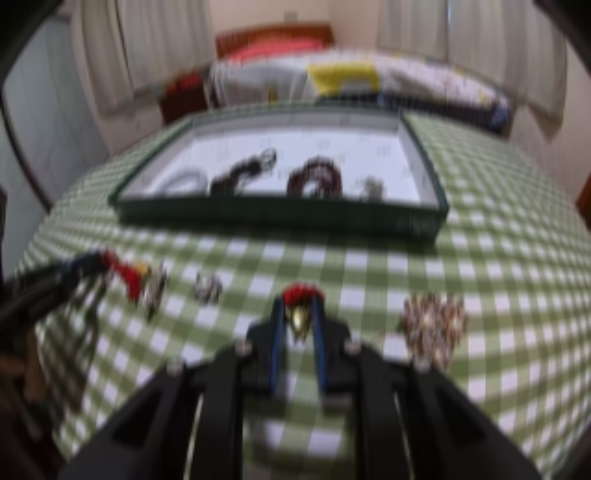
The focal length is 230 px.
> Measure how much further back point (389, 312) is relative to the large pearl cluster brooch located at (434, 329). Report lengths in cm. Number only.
2.2
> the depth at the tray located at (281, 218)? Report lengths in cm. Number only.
16.2
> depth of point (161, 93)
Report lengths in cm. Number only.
163.1
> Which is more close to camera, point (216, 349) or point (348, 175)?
point (216, 349)
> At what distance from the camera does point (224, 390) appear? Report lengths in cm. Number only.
5.3
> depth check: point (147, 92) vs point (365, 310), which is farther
point (147, 92)
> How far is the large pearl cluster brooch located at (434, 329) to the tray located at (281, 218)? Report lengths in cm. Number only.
12.4
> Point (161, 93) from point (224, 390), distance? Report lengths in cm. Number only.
267.4
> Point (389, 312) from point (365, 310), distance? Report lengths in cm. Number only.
1.5
